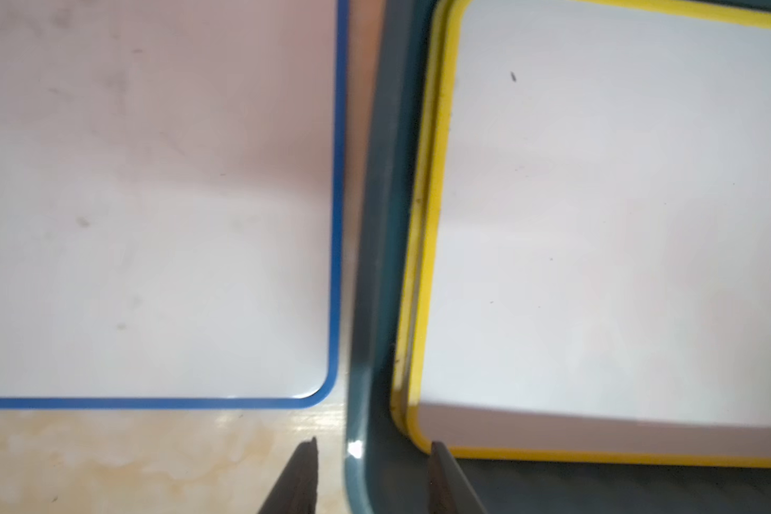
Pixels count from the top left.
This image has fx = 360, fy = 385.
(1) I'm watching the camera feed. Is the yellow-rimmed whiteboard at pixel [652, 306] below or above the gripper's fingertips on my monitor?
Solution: above
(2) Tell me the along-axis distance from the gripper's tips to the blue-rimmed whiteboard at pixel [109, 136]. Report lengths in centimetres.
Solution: 10.8 centimetres
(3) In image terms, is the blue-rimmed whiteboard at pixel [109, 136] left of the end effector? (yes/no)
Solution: yes
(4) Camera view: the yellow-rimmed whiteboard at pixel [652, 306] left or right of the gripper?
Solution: right
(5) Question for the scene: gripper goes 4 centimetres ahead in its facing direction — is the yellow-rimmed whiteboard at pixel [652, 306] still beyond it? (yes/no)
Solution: yes
